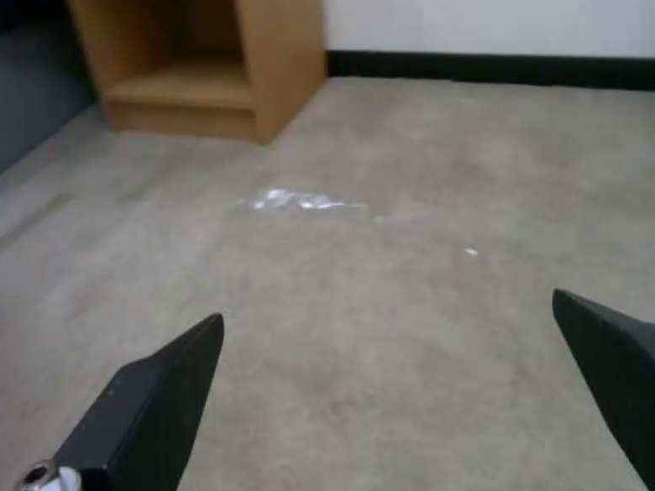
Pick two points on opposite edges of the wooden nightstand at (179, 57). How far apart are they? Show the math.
Actual span ≈ 49.6 cm
Edges: (86, 57), (326, 57)
Span in the image = 326 - 86 = 240 px
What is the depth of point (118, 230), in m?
0.629
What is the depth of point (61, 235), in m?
0.633
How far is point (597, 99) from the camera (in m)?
0.818
